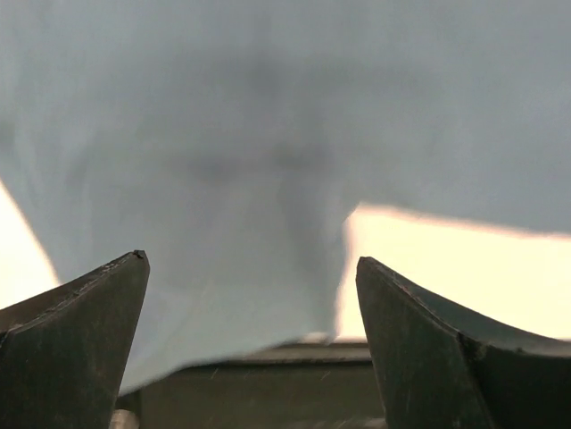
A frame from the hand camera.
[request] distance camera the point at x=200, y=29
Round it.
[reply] Approximately 8 in
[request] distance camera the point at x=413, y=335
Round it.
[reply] Approximately 4 in
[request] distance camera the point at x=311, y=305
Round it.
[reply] Approximately 11 in
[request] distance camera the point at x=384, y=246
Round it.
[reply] Approximately 11 in
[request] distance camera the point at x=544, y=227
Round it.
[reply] Approximately 12 in
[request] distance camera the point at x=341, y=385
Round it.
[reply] Approximately 13 in
